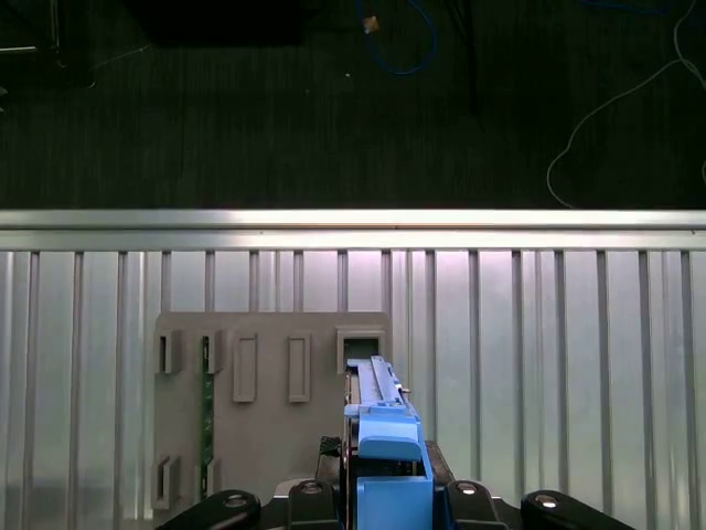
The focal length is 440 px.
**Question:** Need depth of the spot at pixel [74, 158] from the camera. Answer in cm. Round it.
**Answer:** I'd say 121 centimetres.

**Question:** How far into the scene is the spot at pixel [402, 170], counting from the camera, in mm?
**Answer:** Close to 1218 millimetres.

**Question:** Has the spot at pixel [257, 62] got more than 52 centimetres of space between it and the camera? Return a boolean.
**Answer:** True

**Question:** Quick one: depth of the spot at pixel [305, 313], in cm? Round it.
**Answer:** The camera is 38 centimetres from the spot at pixel [305, 313].

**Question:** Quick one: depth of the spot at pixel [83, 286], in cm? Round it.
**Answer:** I'd say 39 centimetres.

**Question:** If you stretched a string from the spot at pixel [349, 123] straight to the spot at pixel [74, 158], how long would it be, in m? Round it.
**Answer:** Close to 0.77 metres.

